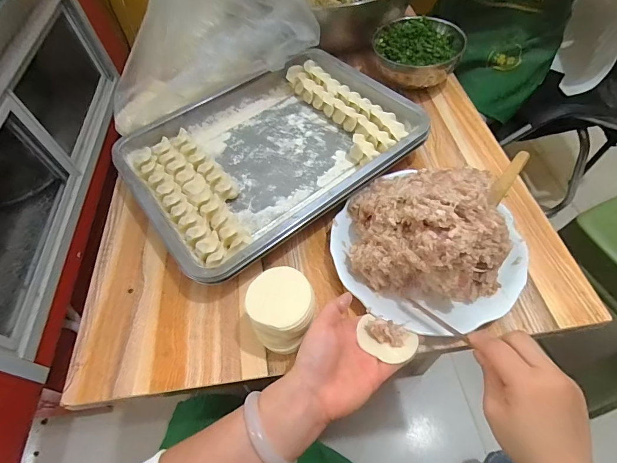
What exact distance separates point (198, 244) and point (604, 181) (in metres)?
1.794

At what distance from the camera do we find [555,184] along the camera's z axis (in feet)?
4.148

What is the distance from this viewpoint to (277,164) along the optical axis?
20.47 inches

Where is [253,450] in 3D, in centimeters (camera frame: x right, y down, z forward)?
(-4.4, 17.6, 28.1)

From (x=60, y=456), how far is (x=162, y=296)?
3.393ft

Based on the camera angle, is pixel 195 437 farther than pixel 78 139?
No

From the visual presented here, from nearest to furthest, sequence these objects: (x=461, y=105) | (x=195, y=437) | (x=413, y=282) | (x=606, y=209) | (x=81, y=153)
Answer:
(x=195, y=437), (x=413, y=282), (x=461, y=105), (x=606, y=209), (x=81, y=153)

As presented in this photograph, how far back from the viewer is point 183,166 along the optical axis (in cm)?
50.1

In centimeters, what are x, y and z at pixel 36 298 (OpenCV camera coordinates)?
(-58.6, 14.4, 75.3)

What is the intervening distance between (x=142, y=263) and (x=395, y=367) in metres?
0.350

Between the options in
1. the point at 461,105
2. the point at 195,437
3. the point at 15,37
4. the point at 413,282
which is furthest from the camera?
the point at 15,37

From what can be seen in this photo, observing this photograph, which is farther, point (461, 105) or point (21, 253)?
point (21, 253)

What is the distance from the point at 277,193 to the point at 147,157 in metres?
0.205

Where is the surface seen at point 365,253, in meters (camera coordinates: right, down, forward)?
(0.063, 0.024, 0.387)

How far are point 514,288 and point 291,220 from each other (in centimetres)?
25.7

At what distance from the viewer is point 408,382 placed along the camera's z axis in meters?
0.959

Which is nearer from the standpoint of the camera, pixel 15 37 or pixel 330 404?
pixel 330 404

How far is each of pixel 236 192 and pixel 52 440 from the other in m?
1.126

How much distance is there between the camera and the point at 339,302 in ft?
1.109

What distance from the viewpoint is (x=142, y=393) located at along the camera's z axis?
38.5 cm

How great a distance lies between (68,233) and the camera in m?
0.871

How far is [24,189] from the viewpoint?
3.293 ft

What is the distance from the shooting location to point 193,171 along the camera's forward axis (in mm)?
494
